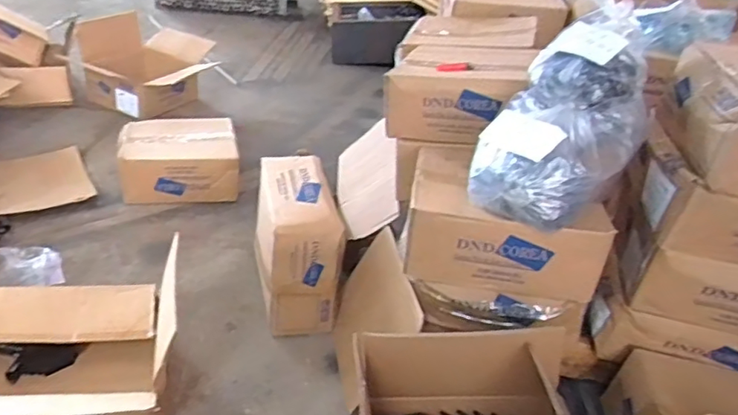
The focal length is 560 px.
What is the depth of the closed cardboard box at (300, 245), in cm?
125.7
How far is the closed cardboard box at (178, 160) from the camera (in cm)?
166.9
